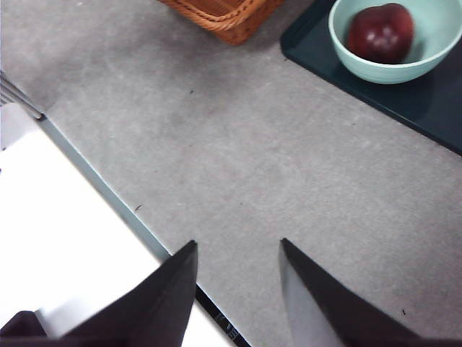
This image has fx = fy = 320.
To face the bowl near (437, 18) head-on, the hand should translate 20 cm to the right and 10 cm up.
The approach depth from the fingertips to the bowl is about 25 cm.
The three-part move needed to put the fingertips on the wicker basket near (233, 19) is 0 cm to the left, 10 cm up and 28 cm forward.
